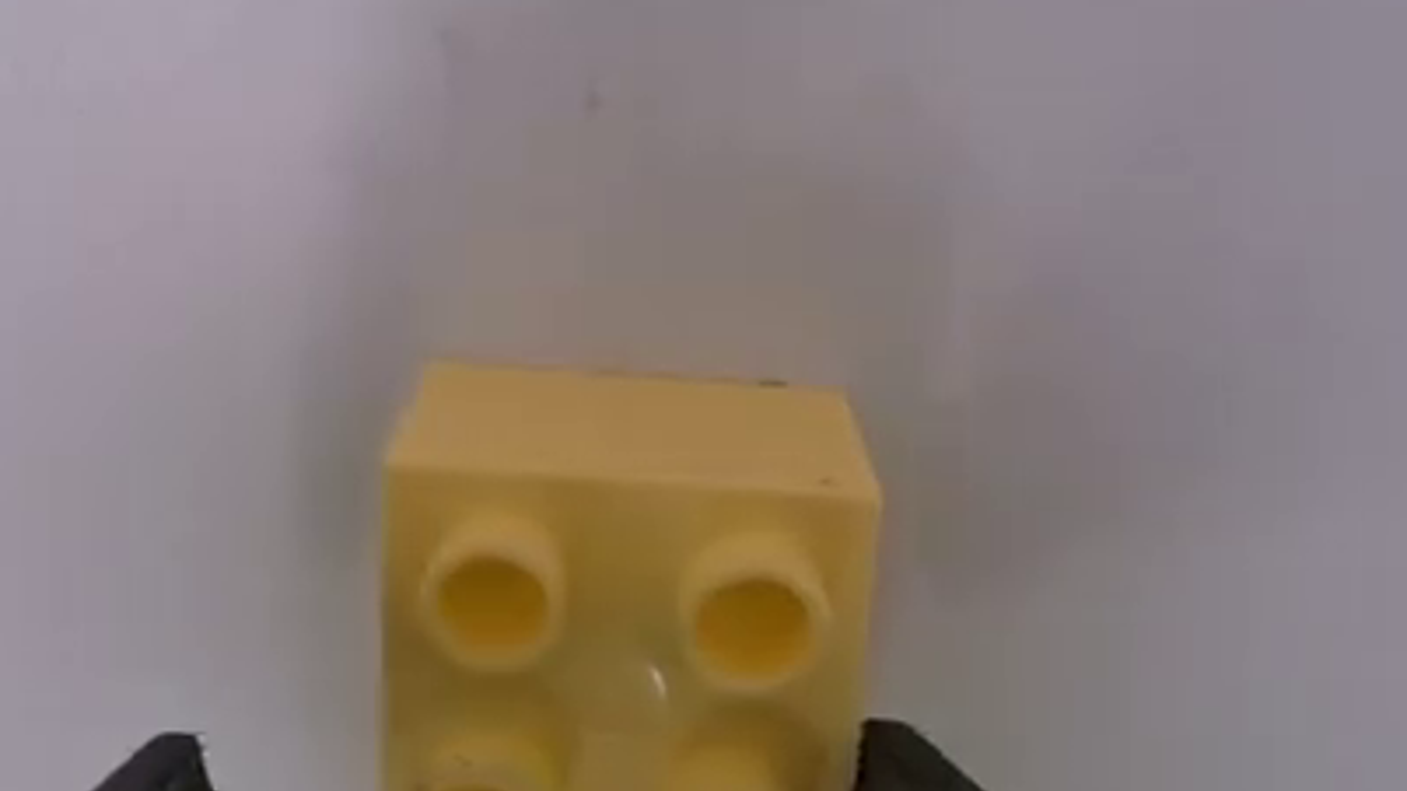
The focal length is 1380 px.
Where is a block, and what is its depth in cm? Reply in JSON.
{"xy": [628, 558], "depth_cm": 8.5}
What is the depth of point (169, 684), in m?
0.12
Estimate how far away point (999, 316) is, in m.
0.10
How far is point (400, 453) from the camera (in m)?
0.09
